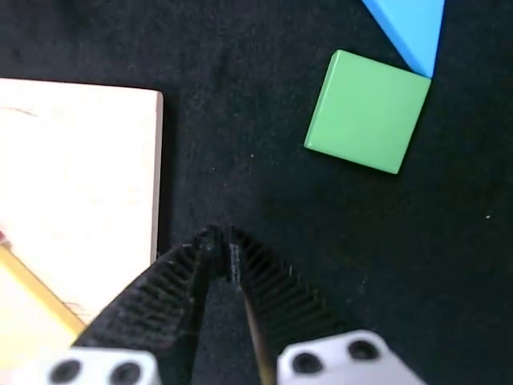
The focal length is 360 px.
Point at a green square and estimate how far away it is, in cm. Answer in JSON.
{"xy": [371, 100], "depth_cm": 12.9}
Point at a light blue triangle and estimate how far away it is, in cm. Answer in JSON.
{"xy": [410, 23], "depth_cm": 12.5}
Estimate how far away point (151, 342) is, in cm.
8.1
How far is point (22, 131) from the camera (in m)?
0.139
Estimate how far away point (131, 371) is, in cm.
7.3
